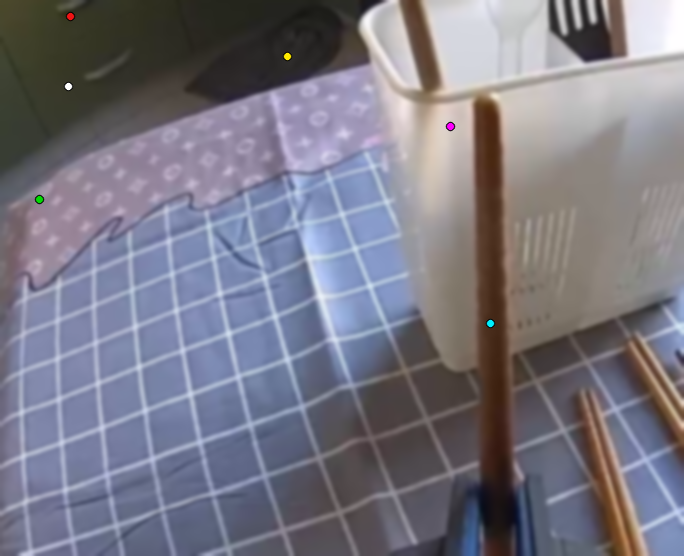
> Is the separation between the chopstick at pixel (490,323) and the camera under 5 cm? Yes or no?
no
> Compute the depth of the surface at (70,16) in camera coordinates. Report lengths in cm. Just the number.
146.4
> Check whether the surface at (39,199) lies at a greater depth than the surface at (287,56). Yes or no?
no
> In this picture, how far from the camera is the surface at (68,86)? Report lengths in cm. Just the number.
159.0
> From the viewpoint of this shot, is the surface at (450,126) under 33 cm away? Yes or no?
yes
